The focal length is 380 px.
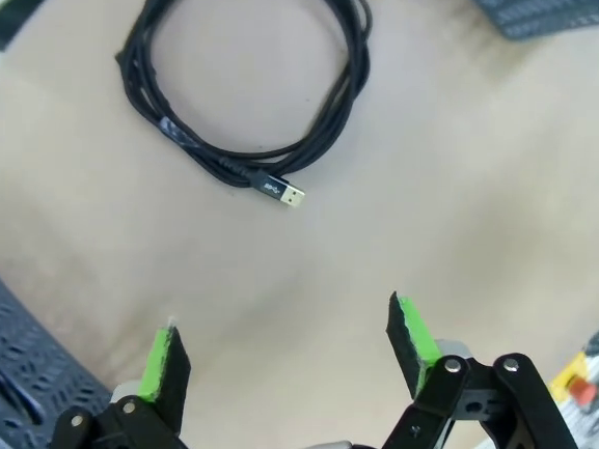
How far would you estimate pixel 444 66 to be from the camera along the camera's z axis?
0.824 ft

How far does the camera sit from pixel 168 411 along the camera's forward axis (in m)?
0.098

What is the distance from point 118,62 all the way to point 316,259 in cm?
19.8

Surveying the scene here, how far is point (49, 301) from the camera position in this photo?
10.28 inches

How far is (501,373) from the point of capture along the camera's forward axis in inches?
3.49

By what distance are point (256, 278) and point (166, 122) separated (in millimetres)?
126

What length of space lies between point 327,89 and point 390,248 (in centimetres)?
12.4

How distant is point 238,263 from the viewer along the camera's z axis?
0.268m

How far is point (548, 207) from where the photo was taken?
11.09 inches

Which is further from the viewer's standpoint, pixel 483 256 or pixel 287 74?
pixel 483 256

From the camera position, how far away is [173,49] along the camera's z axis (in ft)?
0.765

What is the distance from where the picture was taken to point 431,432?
0.072 metres

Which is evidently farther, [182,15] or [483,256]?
[483,256]

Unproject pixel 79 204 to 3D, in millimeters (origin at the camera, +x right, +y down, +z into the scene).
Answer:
(-164, -15, 248)

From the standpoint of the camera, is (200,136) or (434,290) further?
(434,290)

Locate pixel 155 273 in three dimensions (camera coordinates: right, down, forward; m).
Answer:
(-0.107, 0.036, 0.264)

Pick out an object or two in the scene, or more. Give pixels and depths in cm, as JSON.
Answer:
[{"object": "coil", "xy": [251, 79], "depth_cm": 24.3}]

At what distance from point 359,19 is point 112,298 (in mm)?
279
